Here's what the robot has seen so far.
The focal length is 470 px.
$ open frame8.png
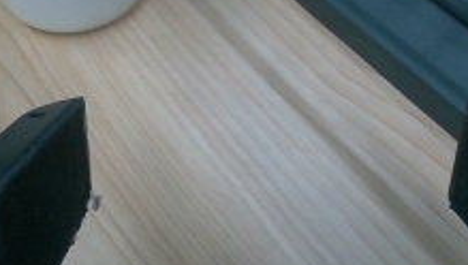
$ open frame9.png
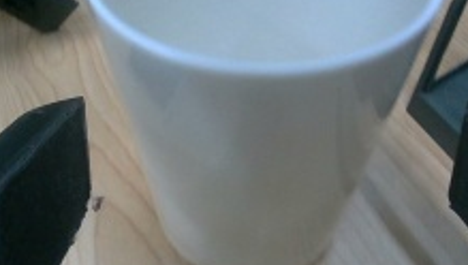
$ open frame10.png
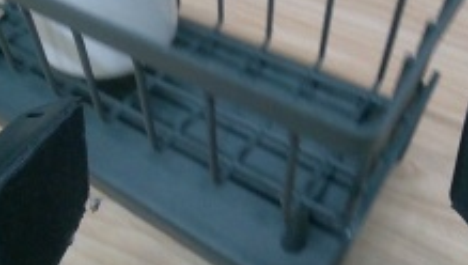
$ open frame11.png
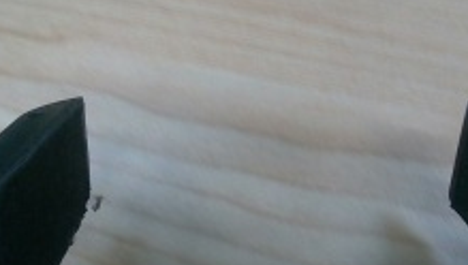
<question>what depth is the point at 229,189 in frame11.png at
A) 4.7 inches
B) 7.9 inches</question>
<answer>A)</answer>
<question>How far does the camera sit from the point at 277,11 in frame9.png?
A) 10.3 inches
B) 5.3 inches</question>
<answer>B)</answer>
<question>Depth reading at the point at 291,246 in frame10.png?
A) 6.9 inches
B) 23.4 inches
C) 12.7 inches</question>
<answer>A)</answer>
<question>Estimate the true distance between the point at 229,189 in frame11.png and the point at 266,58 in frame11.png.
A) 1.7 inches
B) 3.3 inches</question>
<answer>A)</answer>
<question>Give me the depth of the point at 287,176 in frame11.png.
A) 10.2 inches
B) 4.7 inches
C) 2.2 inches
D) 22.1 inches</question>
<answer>B)</answer>
